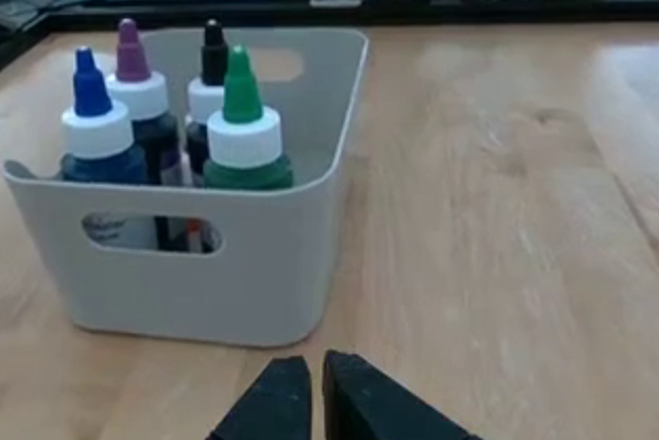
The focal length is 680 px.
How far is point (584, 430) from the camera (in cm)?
24.4
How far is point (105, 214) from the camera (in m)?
0.267
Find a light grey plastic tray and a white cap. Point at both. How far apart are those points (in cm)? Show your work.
Light grey plastic tray: at (237, 296), depth ≈ 27.3 cm
White cap: at (243, 143), depth ≈ 24.2 cm
Offset across the image ≈ 5.6 cm
Depth offset = 27.3 − 24.2 = 3.1 cm
Total distance = √(offset across the image² + depth offset²) = √(5.6² + 3.1²) = 6.4 cm
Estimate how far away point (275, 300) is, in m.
0.273
